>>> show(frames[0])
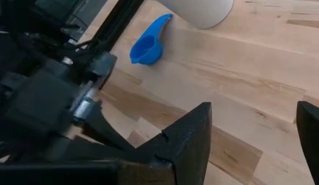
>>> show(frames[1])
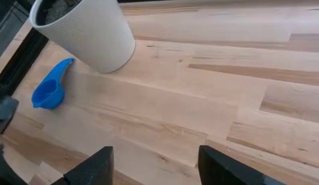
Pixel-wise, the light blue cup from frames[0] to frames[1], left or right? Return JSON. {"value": "left"}
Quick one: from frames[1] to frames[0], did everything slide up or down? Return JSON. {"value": "up"}
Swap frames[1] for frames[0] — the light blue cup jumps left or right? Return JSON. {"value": "right"}
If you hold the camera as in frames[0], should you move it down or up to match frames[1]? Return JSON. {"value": "up"}
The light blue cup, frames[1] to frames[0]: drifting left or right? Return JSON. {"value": "right"}
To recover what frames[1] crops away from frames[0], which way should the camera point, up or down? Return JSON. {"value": "down"}
